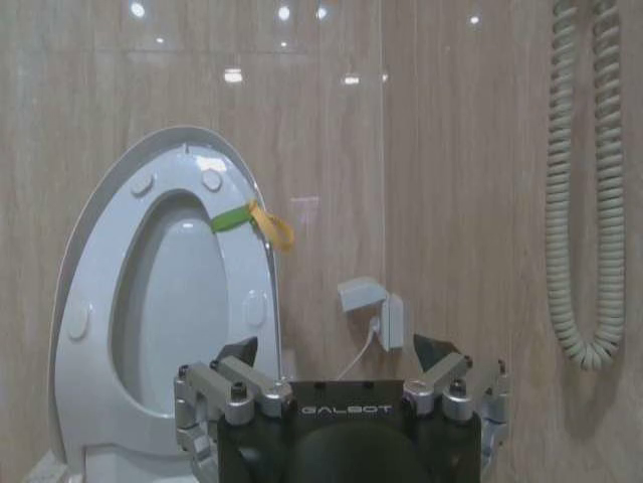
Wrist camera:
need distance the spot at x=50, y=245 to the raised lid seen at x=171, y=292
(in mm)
That's roughly 470 millimetres.

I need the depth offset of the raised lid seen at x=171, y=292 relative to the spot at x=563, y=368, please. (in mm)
About 309 millimetres further away.

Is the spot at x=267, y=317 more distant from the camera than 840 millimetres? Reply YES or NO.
NO

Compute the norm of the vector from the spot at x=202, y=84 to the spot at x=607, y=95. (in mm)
roughly 871 millimetres

